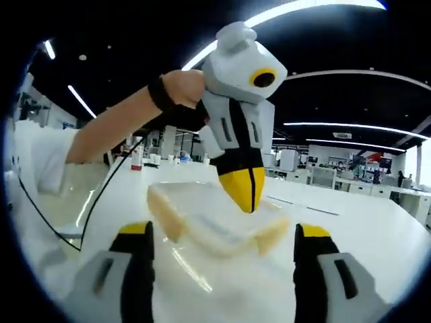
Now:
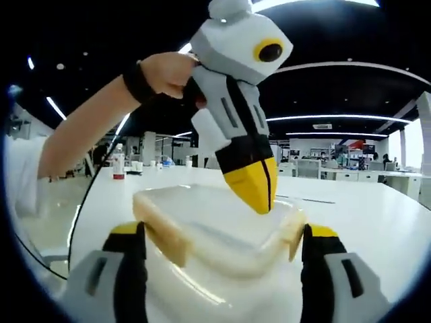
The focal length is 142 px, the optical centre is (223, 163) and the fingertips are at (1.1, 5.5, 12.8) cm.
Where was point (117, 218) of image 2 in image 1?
[131, 206]
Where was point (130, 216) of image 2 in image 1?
[143, 205]
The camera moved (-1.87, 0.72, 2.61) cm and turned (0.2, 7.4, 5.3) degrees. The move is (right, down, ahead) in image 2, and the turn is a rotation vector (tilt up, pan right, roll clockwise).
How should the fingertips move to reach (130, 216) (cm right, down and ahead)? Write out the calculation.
In image 1: (143, 205)
Lens distortion: too large to triangulate
Depth ≈ 22.9 cm
Right of the camera ≈ -19.0 cm
Down from the camera ≈ 10.7 cm
From the fingertips = (right, down, depth) - fingertips = (-19.0, 10.7, 22.9) - (1.1, 5.5, 12.8) = (-20.1, 5.2, 10.1) cm
Between the fingers? no
